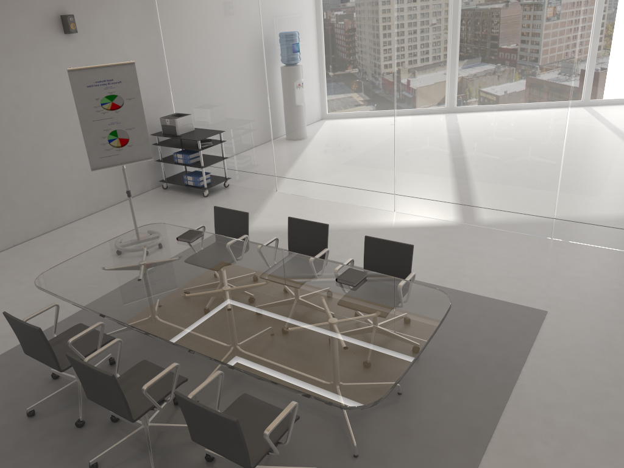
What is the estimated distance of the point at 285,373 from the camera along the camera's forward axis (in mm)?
2994

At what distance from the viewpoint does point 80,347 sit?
3.86 meters

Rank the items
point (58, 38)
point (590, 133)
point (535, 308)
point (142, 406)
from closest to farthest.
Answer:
1. point (142, 406)
2. point (535, 308)
3. point (590, 133)
4. point (58, 38)

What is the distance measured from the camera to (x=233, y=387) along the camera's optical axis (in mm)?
4000

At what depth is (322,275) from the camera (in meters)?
3.99

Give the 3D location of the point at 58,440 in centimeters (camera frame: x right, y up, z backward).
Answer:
(-170, -139, -362)

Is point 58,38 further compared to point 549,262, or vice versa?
point 58,38

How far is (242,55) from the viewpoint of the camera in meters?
7.28

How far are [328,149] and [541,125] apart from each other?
265 cm

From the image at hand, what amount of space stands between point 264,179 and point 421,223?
2.55 metres

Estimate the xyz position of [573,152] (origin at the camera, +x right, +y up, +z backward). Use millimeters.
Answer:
(2650, 830, -5473)

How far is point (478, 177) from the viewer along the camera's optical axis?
6117 mm

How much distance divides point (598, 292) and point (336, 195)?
3.47 meters

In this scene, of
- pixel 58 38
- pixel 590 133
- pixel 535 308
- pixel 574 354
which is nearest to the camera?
pixel 574 354

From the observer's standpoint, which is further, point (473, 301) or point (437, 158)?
point (437, 158)

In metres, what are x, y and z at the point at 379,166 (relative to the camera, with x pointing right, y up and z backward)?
(0.84, 0.85, -6.77)

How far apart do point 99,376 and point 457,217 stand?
4.61 m

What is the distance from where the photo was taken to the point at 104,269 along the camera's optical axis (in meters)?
4.31

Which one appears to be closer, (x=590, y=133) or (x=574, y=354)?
(x=574, y=354)

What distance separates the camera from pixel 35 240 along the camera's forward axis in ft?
22.3

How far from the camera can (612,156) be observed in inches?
208

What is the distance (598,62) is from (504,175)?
142 cm

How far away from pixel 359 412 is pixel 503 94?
12.1ft
